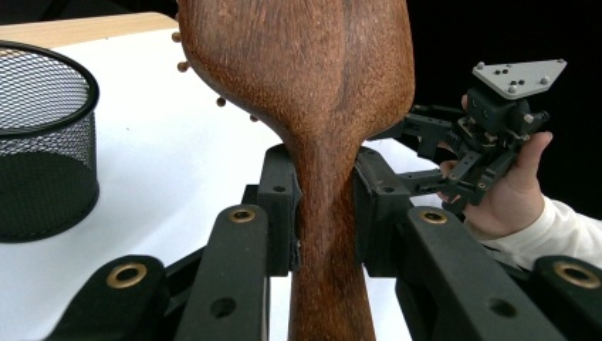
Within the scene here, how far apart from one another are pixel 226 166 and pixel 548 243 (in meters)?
0.343

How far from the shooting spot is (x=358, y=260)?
85 millimetres

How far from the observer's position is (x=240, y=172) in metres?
0.329

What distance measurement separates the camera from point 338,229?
88 millimetres

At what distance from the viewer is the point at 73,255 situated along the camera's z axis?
0.690 feet

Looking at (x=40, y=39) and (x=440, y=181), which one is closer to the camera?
(x=440, y=181)

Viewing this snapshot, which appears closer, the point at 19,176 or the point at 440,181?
the point at 19,176

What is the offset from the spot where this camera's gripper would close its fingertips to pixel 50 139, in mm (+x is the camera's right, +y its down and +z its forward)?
(-147, -19, 55)

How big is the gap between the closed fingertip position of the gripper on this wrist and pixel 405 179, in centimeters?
16.6

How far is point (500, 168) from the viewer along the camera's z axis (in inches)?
10.60

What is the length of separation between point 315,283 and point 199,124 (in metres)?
0.314

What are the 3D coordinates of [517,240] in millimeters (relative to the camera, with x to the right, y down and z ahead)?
(227, 73, 321)

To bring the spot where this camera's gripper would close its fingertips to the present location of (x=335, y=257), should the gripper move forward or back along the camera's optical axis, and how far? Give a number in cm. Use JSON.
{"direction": "back", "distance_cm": 2.7}

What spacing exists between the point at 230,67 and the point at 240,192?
224 millimetres

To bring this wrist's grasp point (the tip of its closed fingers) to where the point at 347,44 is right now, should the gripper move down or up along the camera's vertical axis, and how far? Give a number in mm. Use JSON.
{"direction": "up", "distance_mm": 42}

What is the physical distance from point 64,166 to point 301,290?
0.183 meters

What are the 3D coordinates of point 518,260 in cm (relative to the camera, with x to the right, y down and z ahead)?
(23.4, 9.6, 32.8)

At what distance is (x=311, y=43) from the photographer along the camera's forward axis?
0.095 metres

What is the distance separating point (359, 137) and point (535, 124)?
25.4 centimetres

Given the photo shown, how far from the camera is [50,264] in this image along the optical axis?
0.660ft

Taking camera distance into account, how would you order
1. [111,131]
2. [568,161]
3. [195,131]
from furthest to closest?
[568,161] → [195,131] → [111,131]

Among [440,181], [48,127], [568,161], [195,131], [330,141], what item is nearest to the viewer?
[330,141]

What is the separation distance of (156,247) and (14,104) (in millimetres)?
134

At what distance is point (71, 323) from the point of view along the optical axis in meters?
0.047

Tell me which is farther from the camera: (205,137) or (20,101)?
(205,137)

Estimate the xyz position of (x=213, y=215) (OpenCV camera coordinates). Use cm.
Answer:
(-7.9, 4.0, 27.7)

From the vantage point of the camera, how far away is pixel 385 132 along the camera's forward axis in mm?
336
